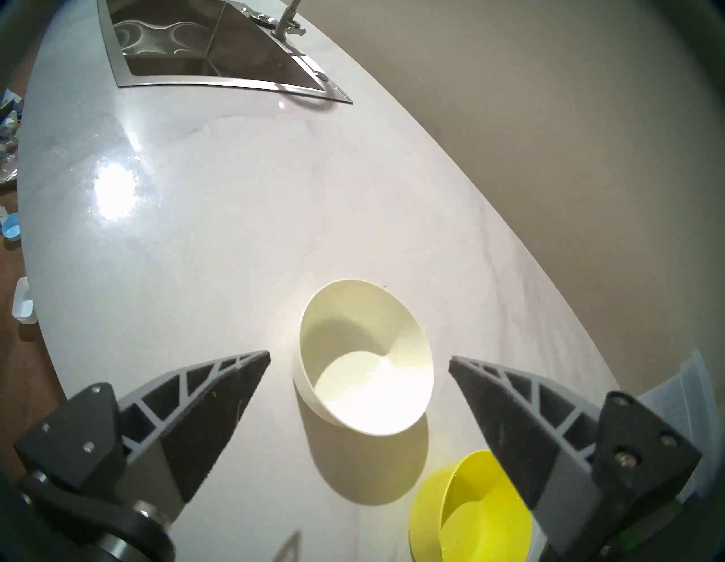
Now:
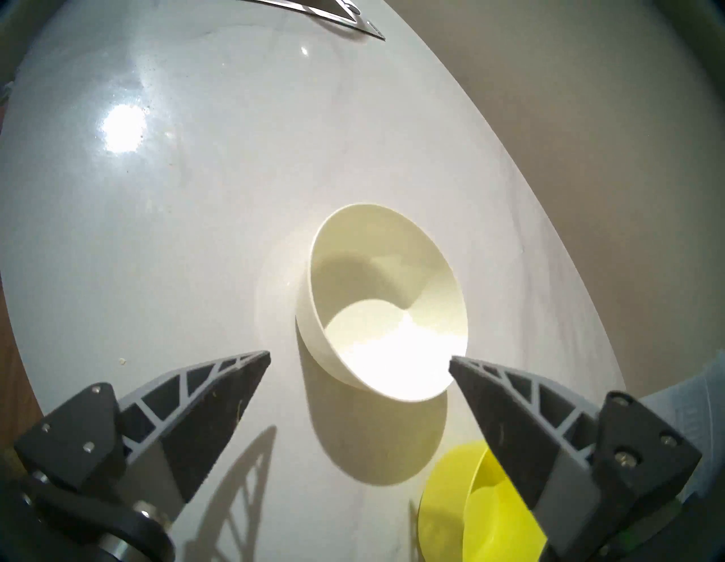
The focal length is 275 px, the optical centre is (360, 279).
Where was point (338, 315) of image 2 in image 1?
[326, 369]
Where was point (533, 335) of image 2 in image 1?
[511, 360]
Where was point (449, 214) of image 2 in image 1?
[419, 263]
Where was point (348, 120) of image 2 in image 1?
[324, 195]
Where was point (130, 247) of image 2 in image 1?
[160, 335]
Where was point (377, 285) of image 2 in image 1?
[358, 339]
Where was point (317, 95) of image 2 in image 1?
[296, 177]
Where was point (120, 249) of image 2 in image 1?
[153, 338]
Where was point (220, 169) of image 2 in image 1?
[222, 260]
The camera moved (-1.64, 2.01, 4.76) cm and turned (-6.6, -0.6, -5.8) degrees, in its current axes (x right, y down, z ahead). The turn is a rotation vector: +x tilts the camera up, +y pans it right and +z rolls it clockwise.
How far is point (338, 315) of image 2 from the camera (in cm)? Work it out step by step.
Same point in image 1: (326, 369)
Lens distortion: small
Corrected for the turn = (326, 369) rotated by (6.6, 0.6, 5.8) degrees = (323, 331)
Disparity in y = 331 − 315 = 16 px
Pixels from centre = 331 − 279 = 52 px
Depth = (focal length × move down − pixels from centre × move ahead) ÷ disparity = (275 × 2.01 − 52 × 4.76) ÷ 16 = (552.75 − 247.52) ÷ 16 = 305.23 ÷ 16 = 19.1 cm
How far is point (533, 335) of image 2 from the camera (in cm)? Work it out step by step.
Same point in image 1: (511, 360)
Lens distortion: too large to triangulate
Depth by eye ≈ 34.9 cm
